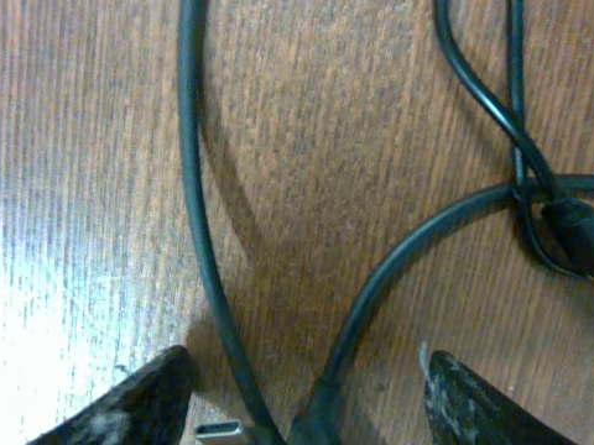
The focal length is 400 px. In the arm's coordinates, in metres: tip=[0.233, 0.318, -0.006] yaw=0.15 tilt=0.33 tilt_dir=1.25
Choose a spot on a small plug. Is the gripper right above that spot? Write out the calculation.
Small plug: at (584, 240)
Spot straight below the gripper: (306, 355)
Gap right in the picture ≈ 0.059 m
Gap up in the picture ≈ 0.031 m
Picture right, in the arm's axes = (cos(yaw), sin(yaw)) = (cos(0.15), sin(0.15)) = (0.989, 0.149)
Picture up, in the arm's axes = (-sin(yaw), cos(yaw)) = (-0.149, 0.989)
Move = gap right × picture right + gap up × picture up = 0.059 × (0.989, 0.149) + 0.031 × (-0.149, 0.989) = (0.054, 0.039) m
New position = tip + move = (0.233, 0.318) + (0.054, 0.039) = (0.287, 0.357) m
Length of the move = √(0.054² + 0.039²) = 0.067 m
Lined up (within 0.02 m)? 0.067 ≥ 0.02, so no
